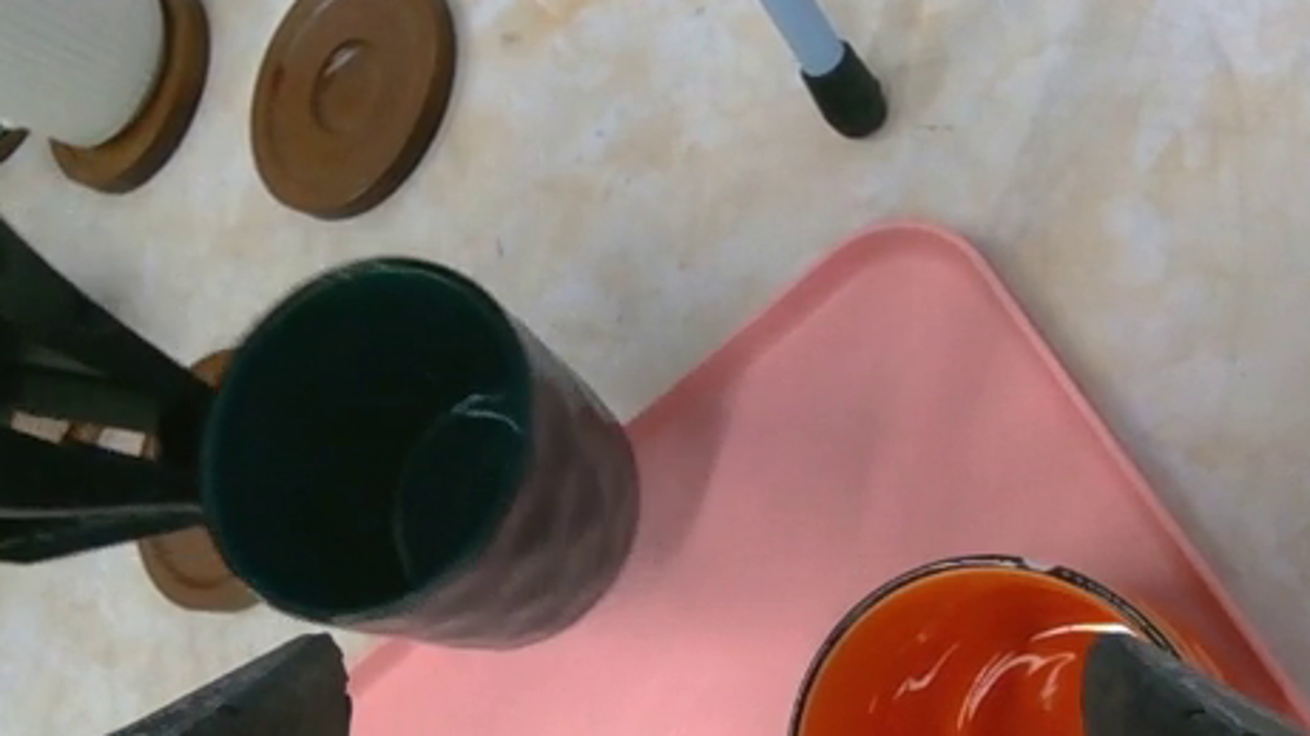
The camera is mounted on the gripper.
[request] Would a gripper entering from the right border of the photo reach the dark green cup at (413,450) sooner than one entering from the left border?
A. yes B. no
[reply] B. no
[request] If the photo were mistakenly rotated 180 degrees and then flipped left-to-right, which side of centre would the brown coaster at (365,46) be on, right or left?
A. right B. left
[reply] B. left
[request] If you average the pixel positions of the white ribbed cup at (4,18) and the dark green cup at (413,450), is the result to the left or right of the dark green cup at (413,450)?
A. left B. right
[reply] A. left
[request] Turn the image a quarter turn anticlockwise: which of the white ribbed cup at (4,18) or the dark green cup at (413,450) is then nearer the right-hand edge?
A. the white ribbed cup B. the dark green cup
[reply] B. the dark green cup
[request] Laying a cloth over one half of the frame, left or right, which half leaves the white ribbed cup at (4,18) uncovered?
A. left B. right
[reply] B. right
